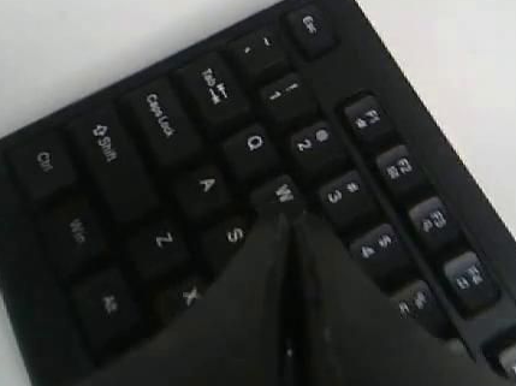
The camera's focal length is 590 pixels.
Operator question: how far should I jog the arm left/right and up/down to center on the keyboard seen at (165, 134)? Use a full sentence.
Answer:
To point right at the keyboard seen at (165, 134), I need to shift 3.8 cm left and 0.5 cm up.
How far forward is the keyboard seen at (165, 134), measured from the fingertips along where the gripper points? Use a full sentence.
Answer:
The forward offset of the keyboard seen at (165, 134) from the gripper's fingertips along the approach axis is 7.3 cm.
